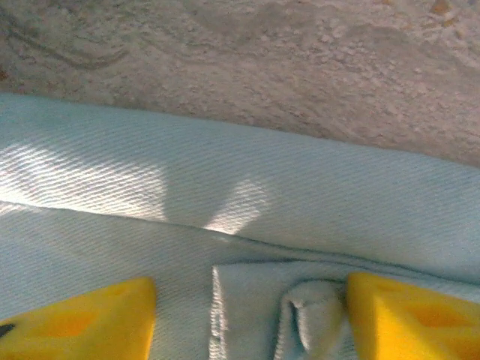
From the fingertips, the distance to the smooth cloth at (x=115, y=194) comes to 5 centimeters.
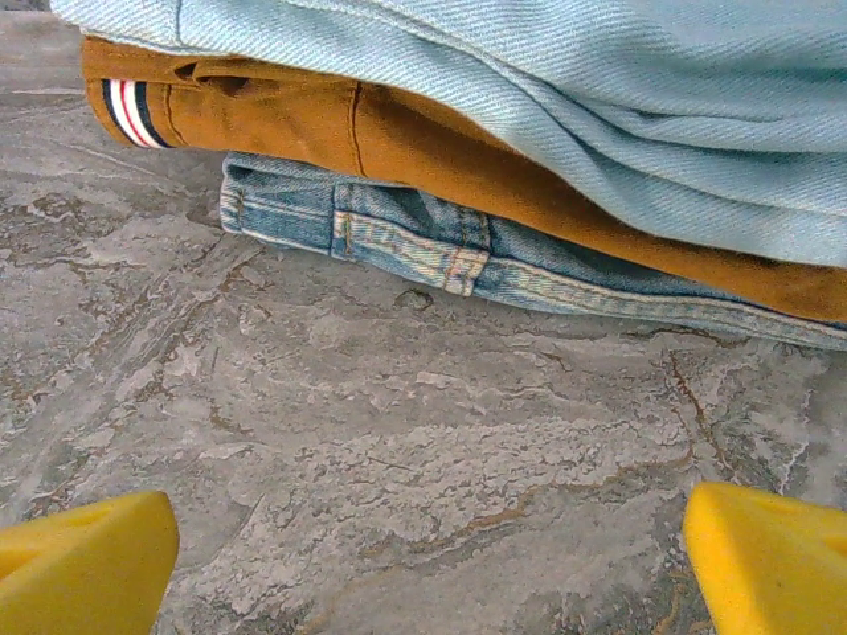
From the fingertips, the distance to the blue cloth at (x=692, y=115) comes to 11 centimeters.
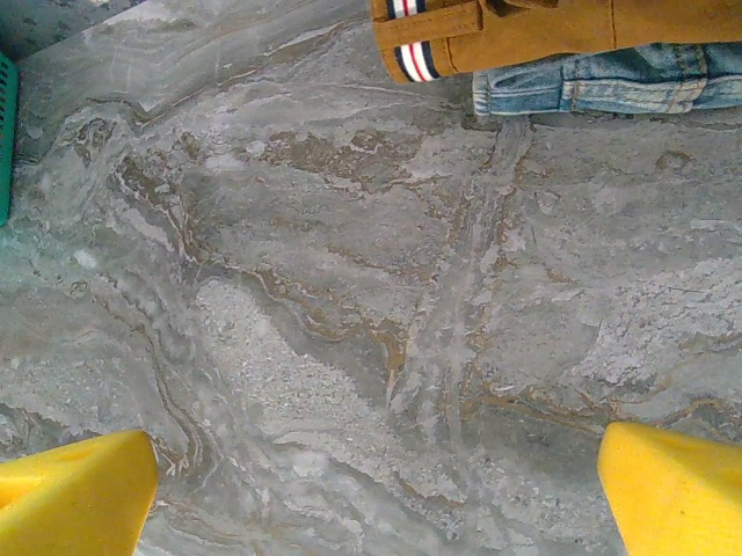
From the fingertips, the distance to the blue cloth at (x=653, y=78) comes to 22 centimeters.
